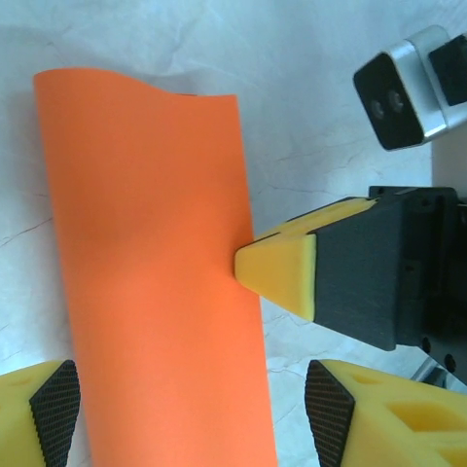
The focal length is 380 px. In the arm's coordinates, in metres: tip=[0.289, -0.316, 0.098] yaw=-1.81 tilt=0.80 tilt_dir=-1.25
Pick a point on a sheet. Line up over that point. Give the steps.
Sheet: at (155, 272)
Going straight down, the gripper lands at: (74, 321)
Gap right in the image ~ 0.030 m
Gap up in the image ~ 0.017 m
Image right, in the arm's axes = (cos(yaw), sin(yaw)) = (cos(-1.81), sin(-1.81)) = (-0.237, -0.972)
Image up, in the arm's axes = (-sin(yaw), cos(yaw)) = (0.972, -0.237)
Move = gap right * image right + gap up * image up = 0.030 * (-0.237, -0.972) + 0.017 * (0.972, -0.237) = (0.009, -0.033) m
New position = tip + move = (0.289, -0.316) + (0.009, -0.033) = (0.298, -0.349) m
Distance to move = sqrt(0.009**2 + (-0.033)**2) = 0.034 m
Lined up before the move (within 0.02 m)? 0.034 >= 0.02, so no
